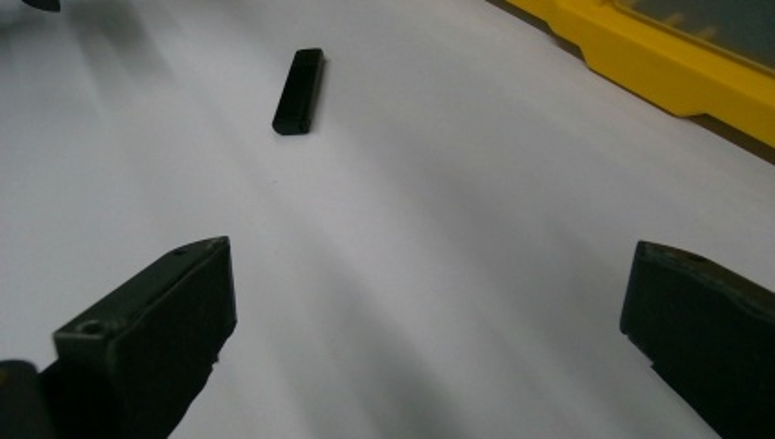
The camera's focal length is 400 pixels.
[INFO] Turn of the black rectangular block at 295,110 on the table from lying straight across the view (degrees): 84
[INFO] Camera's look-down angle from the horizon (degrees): 57
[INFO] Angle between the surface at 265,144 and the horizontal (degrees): 0
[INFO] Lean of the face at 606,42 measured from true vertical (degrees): 0
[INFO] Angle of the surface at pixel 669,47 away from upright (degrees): 81
